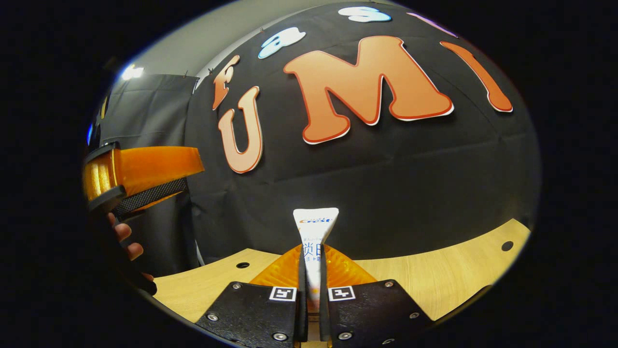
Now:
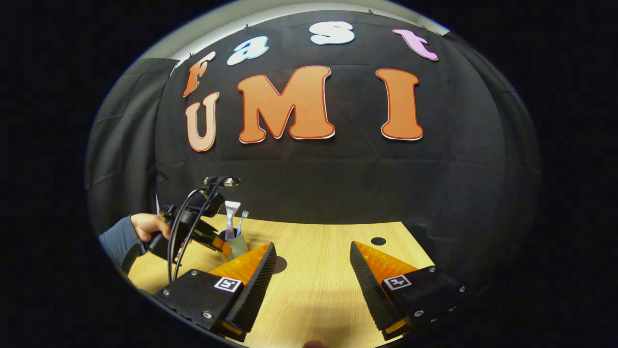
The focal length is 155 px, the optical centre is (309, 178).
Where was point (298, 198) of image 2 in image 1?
[418, 226]
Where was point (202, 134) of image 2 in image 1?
[243, 148]
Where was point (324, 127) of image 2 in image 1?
[438, 100]
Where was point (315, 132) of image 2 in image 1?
[428, 107]
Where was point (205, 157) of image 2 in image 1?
[253, 180]
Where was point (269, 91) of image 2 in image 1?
[335, 63]
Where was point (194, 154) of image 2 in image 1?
[237, 179]
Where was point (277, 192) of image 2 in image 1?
[383, 221]
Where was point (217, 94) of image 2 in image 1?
[256, 88]
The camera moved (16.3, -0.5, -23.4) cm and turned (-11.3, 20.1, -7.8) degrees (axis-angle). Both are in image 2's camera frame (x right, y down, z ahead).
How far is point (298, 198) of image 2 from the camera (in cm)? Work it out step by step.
In image 1: (418, 226)
Lens distortion: too large to triangulate
Depth ≈ 59.1 cm
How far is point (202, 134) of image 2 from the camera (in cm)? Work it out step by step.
In image 1: (243, 148)
Lens distortion: too large to triangulate
Depth ≈ 58.1 cm
